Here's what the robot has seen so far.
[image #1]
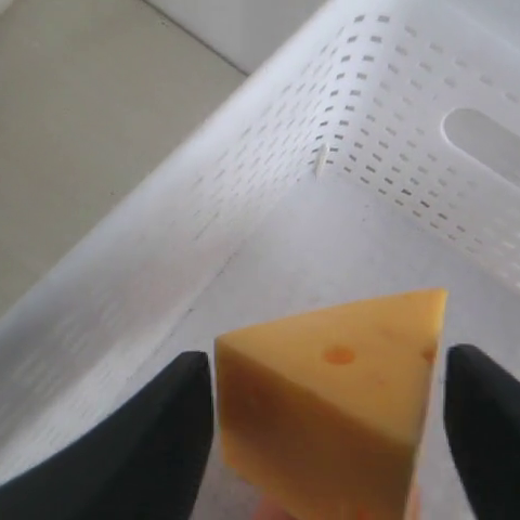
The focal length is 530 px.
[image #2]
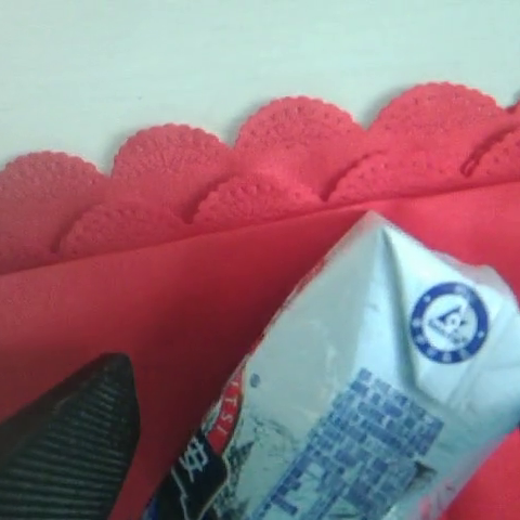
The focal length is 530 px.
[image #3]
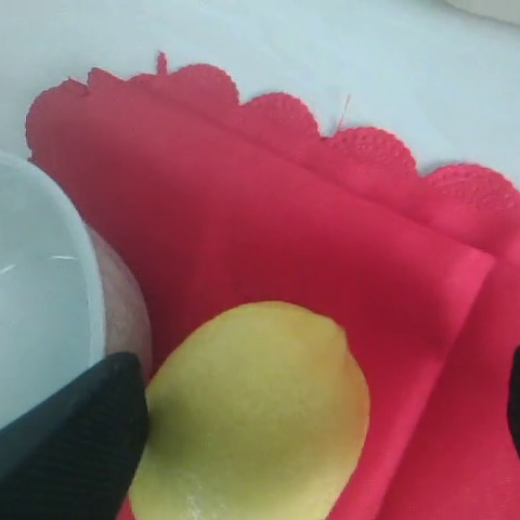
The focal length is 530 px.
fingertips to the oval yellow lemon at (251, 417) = Left: 0.6in; down: 0.1in; back: 0.3in.
